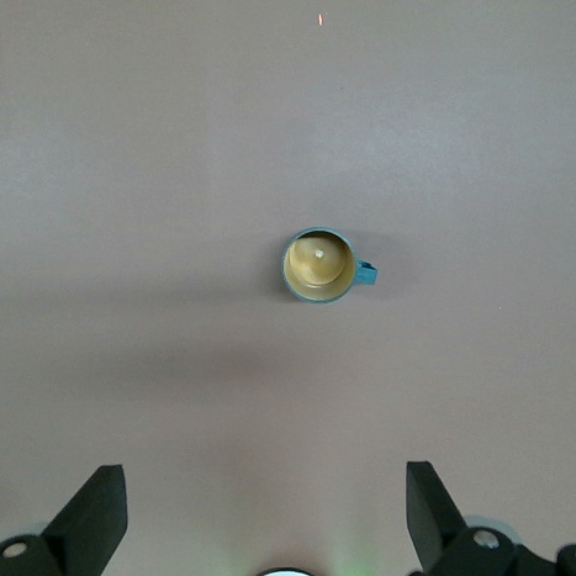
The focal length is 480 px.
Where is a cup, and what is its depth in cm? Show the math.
Location: (321, 264)
Endpoints: (292, 237), (345, 293)
Size in the image = √((345 - 292)² + (293 - 237)²) = 77 px
Physical size ≈ 9.4 cm
Depth = focal length · physical size / size in the image = 480 · 9.4 / 77 = 58.6 cm
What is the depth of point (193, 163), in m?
0.593
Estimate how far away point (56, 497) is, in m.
0.688
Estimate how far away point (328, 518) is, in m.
0.679
